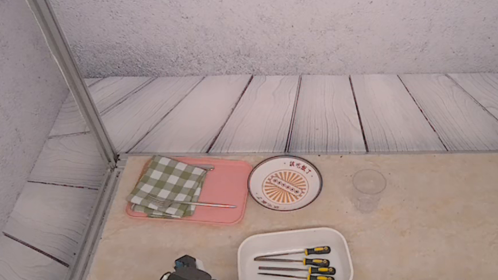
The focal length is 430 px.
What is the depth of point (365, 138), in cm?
123.9
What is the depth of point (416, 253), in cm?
102.8
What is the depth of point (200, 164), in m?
1.20
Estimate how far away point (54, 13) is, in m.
0.95
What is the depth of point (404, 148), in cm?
127.2
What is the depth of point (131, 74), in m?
1.08
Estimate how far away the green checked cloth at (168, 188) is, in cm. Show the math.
True size ≈ 17.3 cm
Endpoints: (138, 180), (198, 197)
Apparent size = √((198 - 138)² + (197 - 180)²) = 62 px
Distance from the camera = focal length × true size / apparent size = 430 × 17.3 / 62 = 120.0 cm
